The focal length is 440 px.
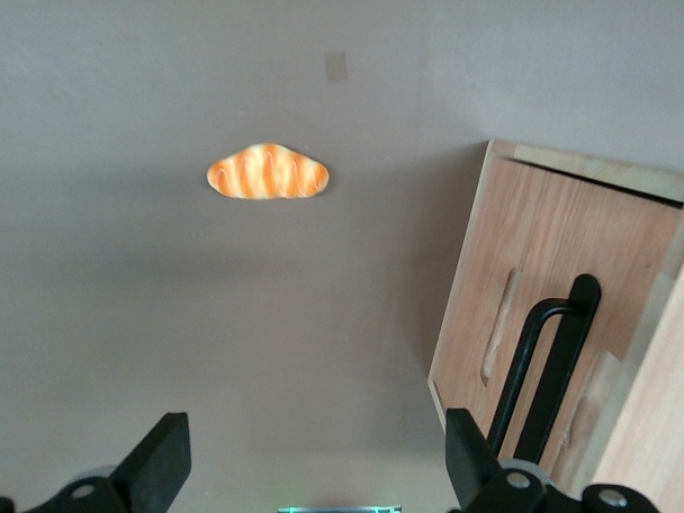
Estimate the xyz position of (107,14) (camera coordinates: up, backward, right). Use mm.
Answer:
(260, -469, -252)

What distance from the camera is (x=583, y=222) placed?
0.312 meters

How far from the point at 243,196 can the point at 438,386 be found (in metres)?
0.343

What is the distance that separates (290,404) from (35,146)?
45.6 centimetres

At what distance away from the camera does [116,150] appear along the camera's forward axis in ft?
1.682

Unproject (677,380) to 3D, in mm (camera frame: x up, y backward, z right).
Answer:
(-68, -235, 184)

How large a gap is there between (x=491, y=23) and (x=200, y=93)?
33.2 centimetres

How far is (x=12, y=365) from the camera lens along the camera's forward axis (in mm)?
599

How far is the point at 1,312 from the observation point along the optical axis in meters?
0.575

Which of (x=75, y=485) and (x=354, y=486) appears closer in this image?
(x=75, y=485)

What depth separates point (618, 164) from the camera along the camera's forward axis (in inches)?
10.88

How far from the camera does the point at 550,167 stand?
36.5 centimetres

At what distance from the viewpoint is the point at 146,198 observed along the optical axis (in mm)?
530

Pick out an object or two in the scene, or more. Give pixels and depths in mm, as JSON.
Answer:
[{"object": "small orange croissant", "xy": [268, 173], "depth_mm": 486}]

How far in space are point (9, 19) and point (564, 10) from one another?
1.963ft

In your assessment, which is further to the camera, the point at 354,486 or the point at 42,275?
the point at 354,486

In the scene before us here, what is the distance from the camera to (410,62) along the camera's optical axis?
487 millimetres

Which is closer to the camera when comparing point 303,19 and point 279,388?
point 303,19
